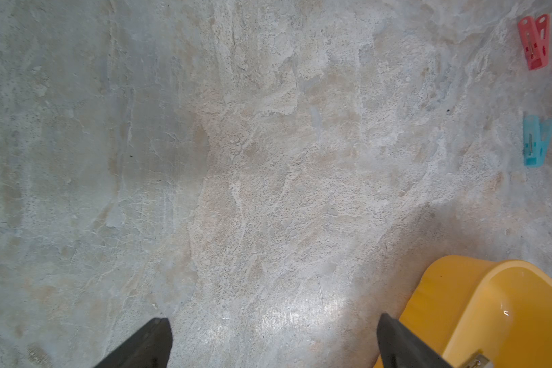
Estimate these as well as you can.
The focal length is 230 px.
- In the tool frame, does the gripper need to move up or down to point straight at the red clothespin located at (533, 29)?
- up
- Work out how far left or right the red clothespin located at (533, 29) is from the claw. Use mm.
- 290 mm right
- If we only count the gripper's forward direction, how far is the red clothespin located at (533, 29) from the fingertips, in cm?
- ~24.7 cm
